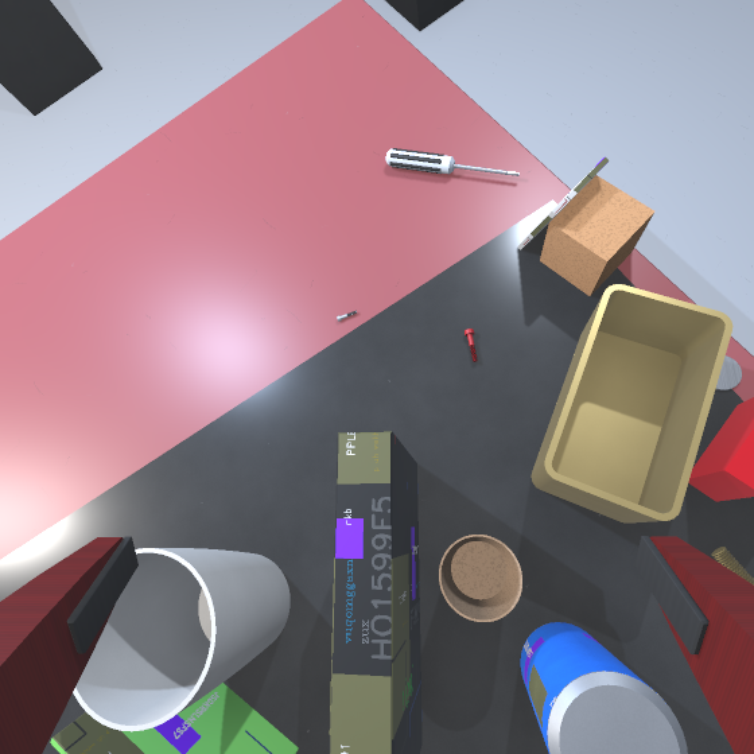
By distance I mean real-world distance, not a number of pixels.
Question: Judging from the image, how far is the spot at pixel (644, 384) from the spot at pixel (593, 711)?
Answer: approximately 23.0cm

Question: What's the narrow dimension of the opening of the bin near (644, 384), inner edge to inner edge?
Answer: approximately 6.6cm

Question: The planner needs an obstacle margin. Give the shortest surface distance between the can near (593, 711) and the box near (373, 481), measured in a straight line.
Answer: approximately 6.4cm

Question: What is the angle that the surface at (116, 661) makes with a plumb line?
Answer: approximately 2 deg

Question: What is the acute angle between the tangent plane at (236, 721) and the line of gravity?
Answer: approximately 24 deg

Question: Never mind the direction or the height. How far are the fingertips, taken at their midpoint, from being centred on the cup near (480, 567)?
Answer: approximately 2.8cm

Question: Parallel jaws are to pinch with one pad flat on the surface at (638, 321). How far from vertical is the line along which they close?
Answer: approximately 90 deg

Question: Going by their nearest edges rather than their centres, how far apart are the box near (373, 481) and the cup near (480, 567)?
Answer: approximately 1.8cm

